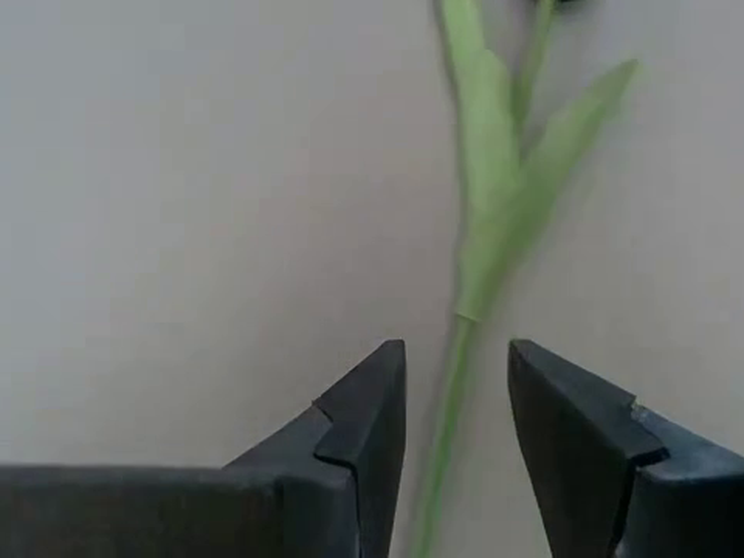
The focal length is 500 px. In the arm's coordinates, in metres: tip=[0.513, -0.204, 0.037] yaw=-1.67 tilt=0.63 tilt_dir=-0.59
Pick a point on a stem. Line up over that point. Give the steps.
Stem: at (444, 419)
Spot straight below the gripper: (414, 374)
Offset right in the image ≈ 0.008 m
Offset up in the image ≈ -0.012 m
Image right, in the arm's axes = (cos(yaw), sin(yaw)) = (cos(-1.67), sin(-1.67)) = (-0.099, -0.995)
Image up, in the arm's axes = (-sin(yaw), cos(yaw)) = (0.995, -0.099)
Move = offset right × image right + offset up × image up = 0.008 × (-0.099, -0.995) + (-0.012) × (0.995, -0.099) = (-0.013, -0.007) m
Target = tip + move = (0.513, -0.204) + (-0.013, -0.007) = (0.500, -0.211) m
Length of the move = √((-0.013)² + (-0.007)²) = 0.015 m
Lined up before moving (within 0.02 m)? 0.015 < 0.02, so yes
